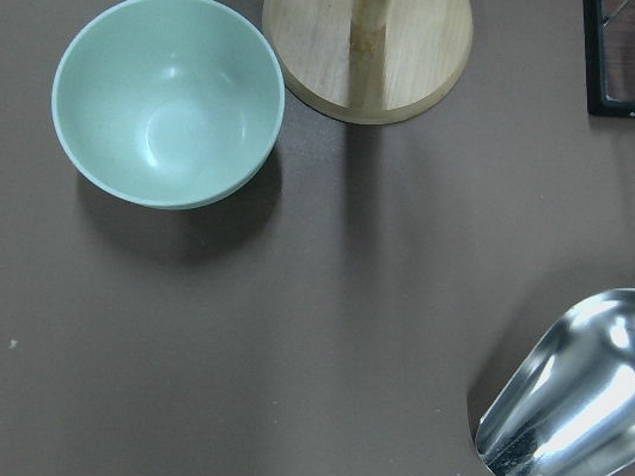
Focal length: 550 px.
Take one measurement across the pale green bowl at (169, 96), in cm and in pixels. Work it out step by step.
Actual size ≈ 13.3 cm
Edges: (52, 102), (284, 102)
Apparent size = 284 − 52 = 232 px
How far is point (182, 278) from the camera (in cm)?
36.3
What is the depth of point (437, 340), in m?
0.367
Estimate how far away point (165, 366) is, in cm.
35.4
